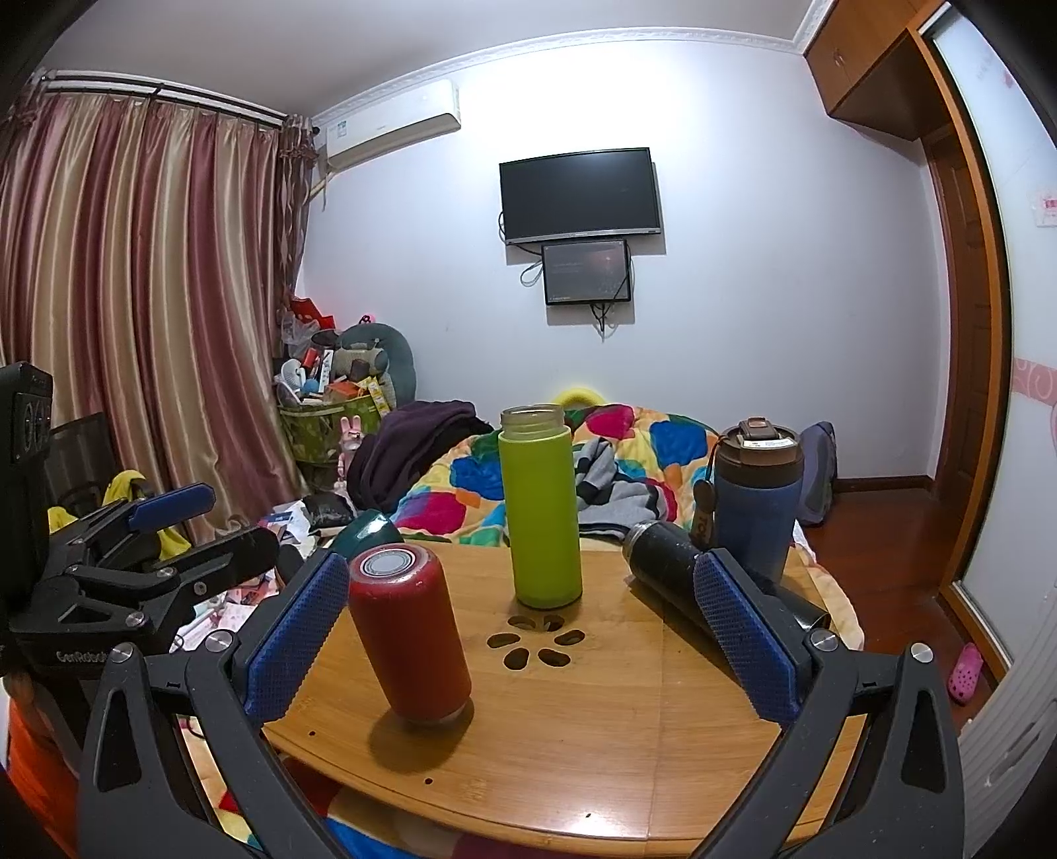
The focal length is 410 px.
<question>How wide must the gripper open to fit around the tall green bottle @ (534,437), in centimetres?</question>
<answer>about 5.9 centimetres</answer>
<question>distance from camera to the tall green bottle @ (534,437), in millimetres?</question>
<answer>about 325 millimetres</answer>
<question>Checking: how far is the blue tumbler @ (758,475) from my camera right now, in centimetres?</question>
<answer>about 28.0 centimetres</answer>
